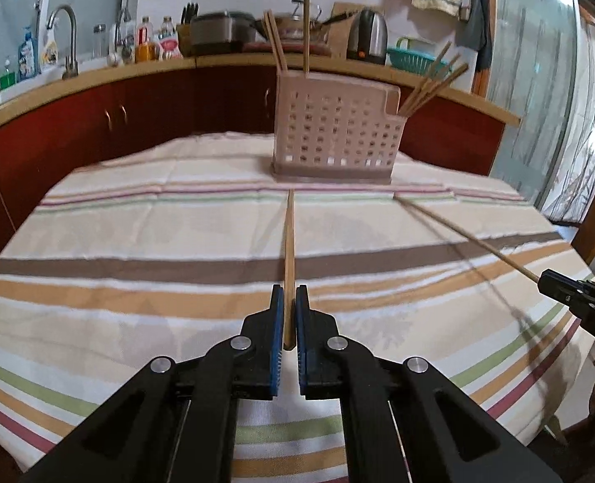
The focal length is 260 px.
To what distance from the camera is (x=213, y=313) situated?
0.574 feet

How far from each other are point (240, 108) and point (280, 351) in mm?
903

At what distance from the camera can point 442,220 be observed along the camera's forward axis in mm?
297

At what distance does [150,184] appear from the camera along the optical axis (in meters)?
0.308

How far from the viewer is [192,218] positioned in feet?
0.850

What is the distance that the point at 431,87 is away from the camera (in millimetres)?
271

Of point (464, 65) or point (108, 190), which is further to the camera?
point (108, 190)

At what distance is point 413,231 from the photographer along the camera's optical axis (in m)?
0.279

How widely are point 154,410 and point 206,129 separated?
1039 millimetres

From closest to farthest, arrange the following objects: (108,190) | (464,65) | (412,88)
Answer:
(464,65) < (108,190) < (412,88)

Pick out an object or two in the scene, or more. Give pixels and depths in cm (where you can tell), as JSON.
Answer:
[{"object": "pink basket", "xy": [334, 135], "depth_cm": 30.6}, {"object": "striped cloth", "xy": [144, 228], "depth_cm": 23.7}, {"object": "chopstick", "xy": [289, 249]}]

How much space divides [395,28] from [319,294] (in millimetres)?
1307

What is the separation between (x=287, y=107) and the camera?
278 mm

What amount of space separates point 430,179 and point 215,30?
0.996 metres

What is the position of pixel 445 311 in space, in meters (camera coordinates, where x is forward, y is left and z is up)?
(0.191, -0.129, -0.062)

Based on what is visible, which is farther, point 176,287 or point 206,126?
point 206,126

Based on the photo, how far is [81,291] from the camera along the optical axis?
0.533 ft

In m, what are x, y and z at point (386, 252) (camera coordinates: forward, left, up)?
(0.247, -0.089, -0.011)
